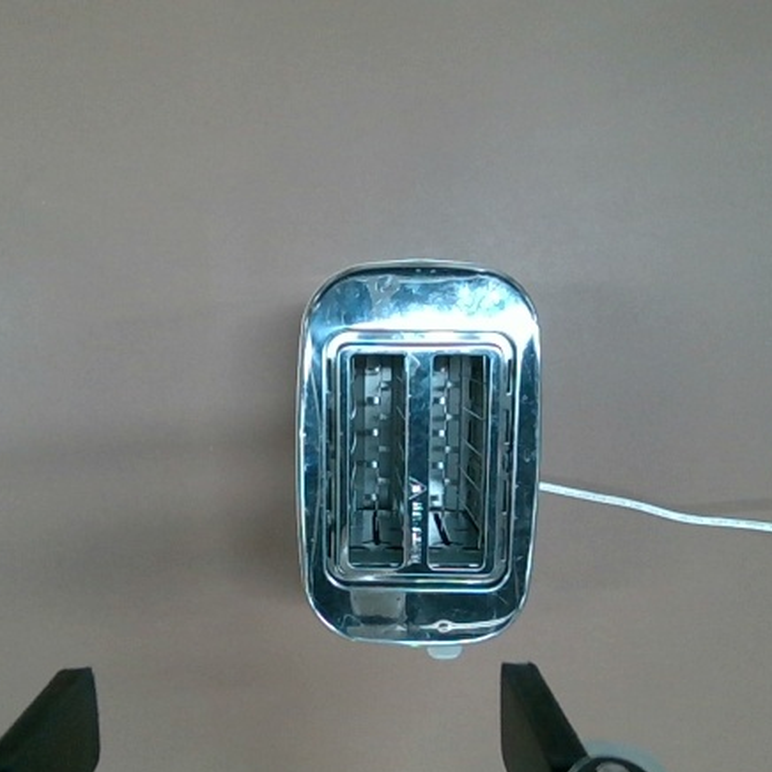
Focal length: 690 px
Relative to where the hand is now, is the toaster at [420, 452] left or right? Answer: Right
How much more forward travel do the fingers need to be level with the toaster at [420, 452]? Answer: 27.7 centimetres
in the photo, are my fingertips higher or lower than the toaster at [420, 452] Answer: Lower
